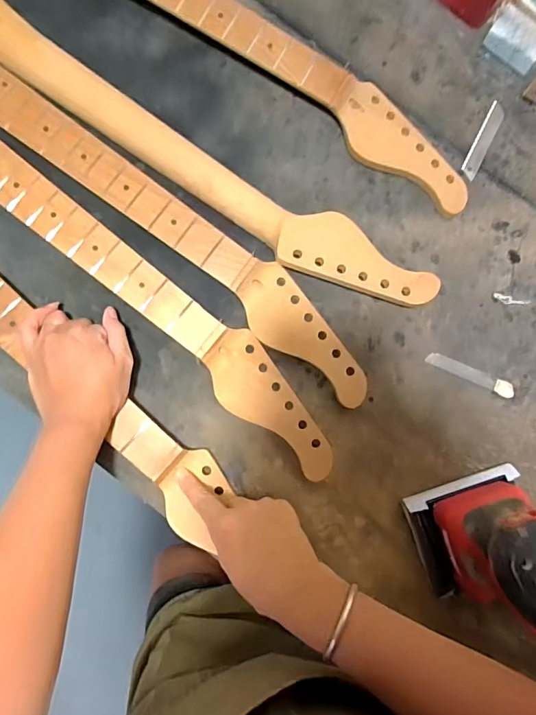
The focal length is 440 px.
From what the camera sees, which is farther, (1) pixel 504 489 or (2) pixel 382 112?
(2) pixel 382 112

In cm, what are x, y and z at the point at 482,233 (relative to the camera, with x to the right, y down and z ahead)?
(24.5, -14.1, 50.6)

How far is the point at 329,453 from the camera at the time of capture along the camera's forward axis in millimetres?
469

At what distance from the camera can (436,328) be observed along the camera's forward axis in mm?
498

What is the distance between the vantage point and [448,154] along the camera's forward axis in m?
0.510

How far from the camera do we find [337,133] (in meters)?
0.499

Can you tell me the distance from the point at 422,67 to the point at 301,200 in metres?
0.217

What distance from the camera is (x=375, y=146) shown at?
1.625 ft

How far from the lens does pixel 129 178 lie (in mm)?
464

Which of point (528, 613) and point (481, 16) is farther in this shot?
point (481, 16)

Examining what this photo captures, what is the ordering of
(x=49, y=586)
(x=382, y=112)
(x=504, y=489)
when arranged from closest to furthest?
(x=49, y=586) < (x=504, y=489) < (x=382, y=112)

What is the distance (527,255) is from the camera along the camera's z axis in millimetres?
506

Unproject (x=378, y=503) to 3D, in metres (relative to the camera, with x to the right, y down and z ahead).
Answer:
(0.120, 0.158, 0.482)

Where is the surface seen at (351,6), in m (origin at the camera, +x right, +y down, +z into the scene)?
(0.097, -0.408, 0.517)

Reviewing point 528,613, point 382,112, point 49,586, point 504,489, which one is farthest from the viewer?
point 382,112

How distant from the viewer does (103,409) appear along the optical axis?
0.407 m

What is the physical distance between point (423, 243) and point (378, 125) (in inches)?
5.52

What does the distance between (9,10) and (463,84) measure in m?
0.500

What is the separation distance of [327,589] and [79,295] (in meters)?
0.373

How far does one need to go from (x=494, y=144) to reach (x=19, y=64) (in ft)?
1.733

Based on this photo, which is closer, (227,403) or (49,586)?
(49,586)

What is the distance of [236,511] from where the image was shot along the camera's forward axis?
385 millimetres

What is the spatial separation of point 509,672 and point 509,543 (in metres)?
0.090
